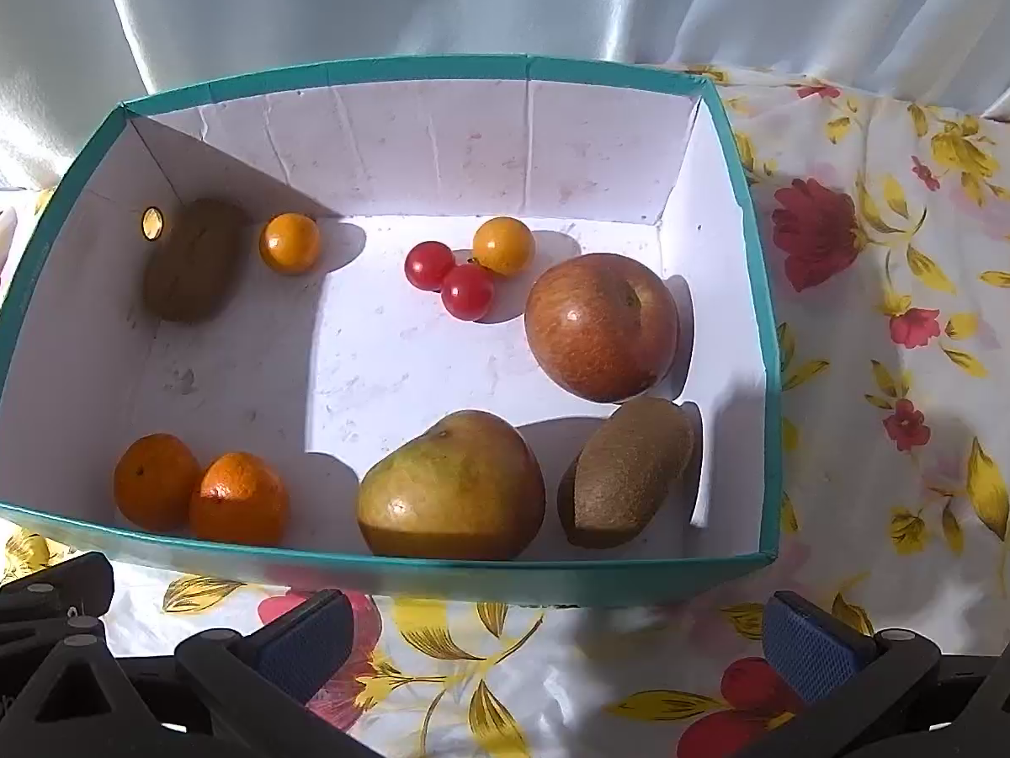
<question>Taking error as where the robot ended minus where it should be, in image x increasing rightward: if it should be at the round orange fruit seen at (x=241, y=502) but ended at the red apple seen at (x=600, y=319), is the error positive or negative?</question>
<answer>Positive.</answer>
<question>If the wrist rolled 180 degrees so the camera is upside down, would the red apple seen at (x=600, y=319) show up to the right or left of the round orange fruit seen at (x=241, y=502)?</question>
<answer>Left.</answer>
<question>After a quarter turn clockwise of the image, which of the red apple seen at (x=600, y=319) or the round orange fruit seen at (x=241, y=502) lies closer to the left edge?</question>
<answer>The round orange fruit.</answer>
